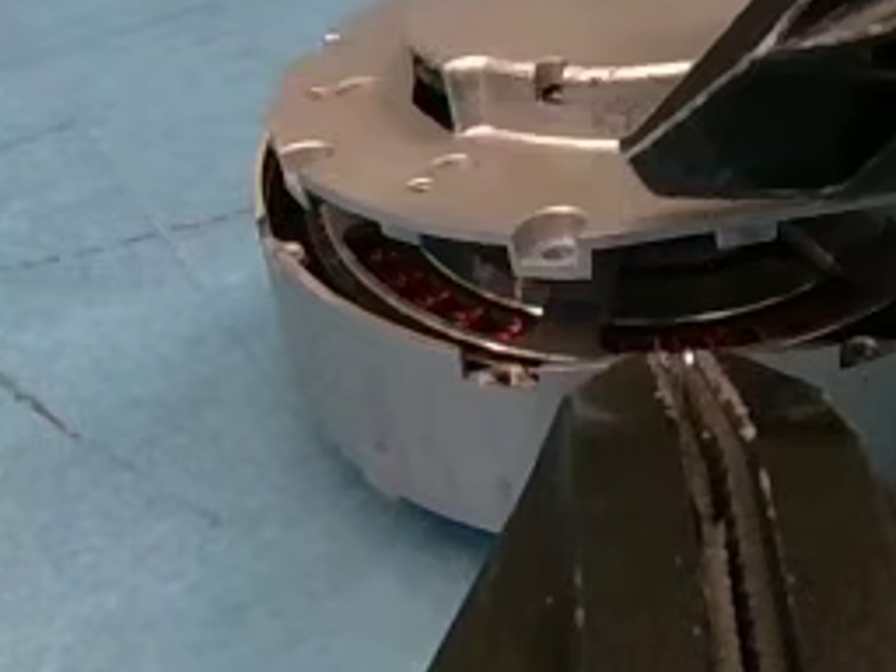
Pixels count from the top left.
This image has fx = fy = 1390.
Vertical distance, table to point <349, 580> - 0 centimeters
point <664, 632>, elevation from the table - 6 centimeters
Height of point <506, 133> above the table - 5 centimeters
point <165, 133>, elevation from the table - 0 centimeters
